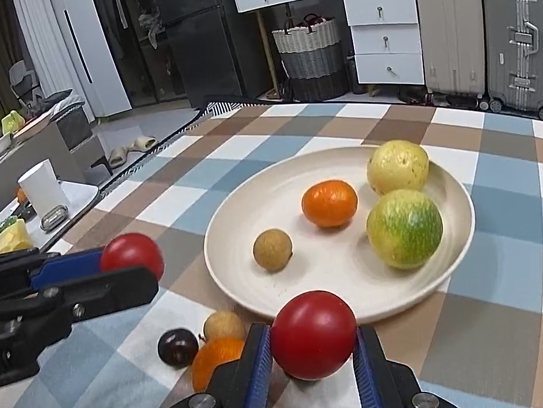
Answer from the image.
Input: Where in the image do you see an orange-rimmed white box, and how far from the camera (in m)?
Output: I can't answer that: there isn't an orange-rimmed white box in the photo.
Input: Point to a yellow-green fruit, then give the depth in m.
Output: (405, 228), 0.21 meters
Input: Locate a small brown longan and estimate the distance from the camera (m).
Output: (273, 250), 0.25 meters
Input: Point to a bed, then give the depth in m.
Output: The camera can't see the bed from here.
Input: At which pixel can you see a yellow fruit, and how far away, in m?
Output: (396, 167), 0.27 meters
